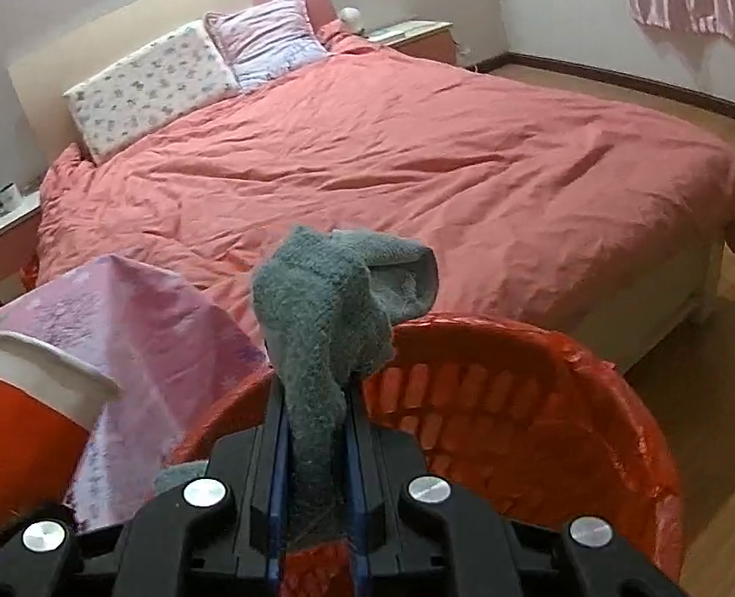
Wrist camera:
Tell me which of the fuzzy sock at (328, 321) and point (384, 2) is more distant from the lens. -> point (384, 2)
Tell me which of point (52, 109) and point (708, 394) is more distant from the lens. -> point (52, 109)
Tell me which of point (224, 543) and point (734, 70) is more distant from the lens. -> point (734, 70)
